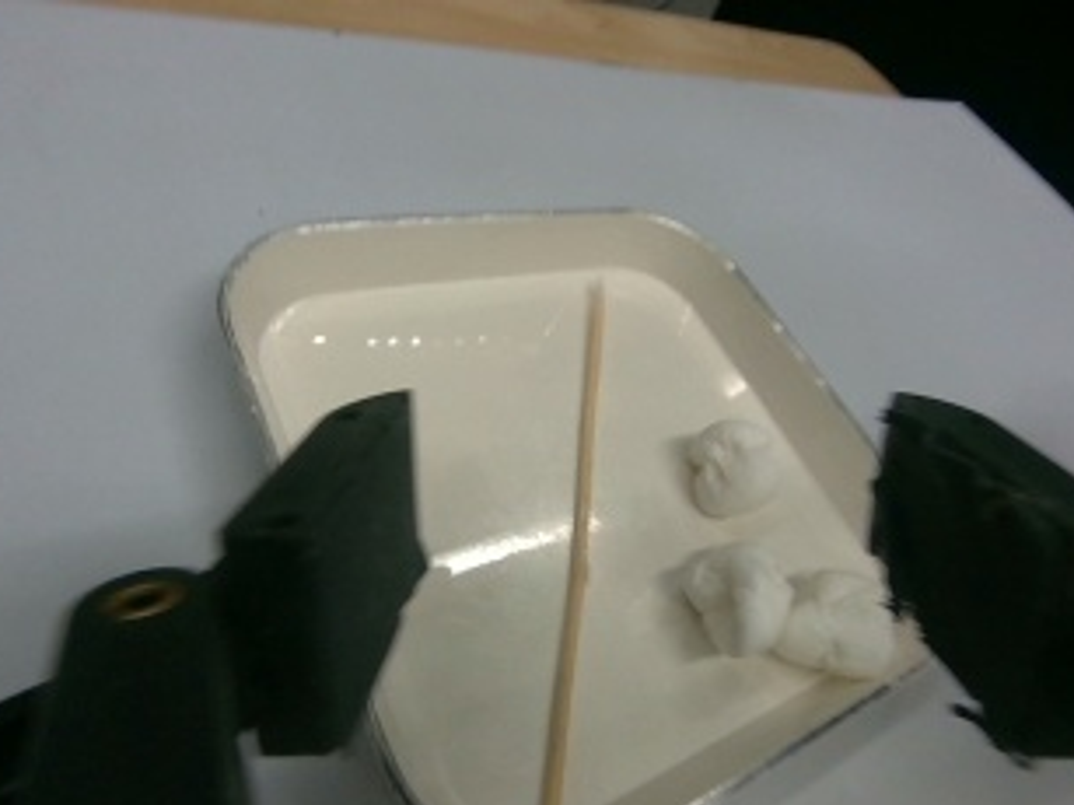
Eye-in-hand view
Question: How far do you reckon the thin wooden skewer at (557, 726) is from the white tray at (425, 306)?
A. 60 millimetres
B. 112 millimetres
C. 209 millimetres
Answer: B

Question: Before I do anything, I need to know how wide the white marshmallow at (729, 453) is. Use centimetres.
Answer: 2.1 centimetres

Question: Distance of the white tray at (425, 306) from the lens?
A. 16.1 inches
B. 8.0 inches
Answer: B

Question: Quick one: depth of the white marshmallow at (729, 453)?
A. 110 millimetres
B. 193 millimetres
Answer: B

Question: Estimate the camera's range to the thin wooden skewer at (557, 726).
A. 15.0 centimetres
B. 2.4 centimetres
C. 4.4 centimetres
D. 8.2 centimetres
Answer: A

